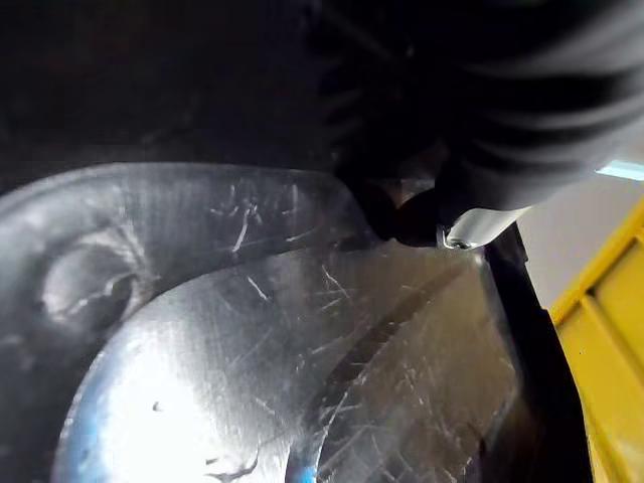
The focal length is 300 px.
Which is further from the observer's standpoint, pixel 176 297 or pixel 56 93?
pixel 176 297

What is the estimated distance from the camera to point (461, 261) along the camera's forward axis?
4.87 inches

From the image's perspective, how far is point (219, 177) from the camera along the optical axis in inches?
3.49

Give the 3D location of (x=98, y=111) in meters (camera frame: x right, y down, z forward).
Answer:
(-0.050, -0.030, 0.066)

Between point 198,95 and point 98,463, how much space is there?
10.6 cm

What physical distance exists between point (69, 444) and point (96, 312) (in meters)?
0.029

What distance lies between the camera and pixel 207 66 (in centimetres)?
6.2

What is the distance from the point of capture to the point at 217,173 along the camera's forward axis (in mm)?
89

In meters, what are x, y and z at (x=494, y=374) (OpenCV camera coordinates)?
(0.068, 0.051, 0.125)

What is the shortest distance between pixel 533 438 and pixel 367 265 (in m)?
0.086

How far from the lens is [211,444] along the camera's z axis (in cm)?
7.2

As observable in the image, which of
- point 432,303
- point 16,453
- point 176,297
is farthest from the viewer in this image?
point 432,303

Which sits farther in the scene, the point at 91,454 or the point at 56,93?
the point at 91,454

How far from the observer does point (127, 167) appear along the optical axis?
8.0 centimetres

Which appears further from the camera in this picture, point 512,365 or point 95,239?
point 512,365

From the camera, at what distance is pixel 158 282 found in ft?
0.264

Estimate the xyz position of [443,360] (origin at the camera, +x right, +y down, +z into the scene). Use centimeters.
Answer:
(4.2, 4.0, 11.1)

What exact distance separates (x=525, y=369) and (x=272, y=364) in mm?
108

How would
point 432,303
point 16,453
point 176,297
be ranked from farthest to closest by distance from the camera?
point 432,303 → point 176,297 → point 16,453

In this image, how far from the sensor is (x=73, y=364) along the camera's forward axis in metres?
0.069

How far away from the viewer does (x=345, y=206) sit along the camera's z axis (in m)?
0.105

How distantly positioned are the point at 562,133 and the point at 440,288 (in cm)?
7.9

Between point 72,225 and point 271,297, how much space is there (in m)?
0.051
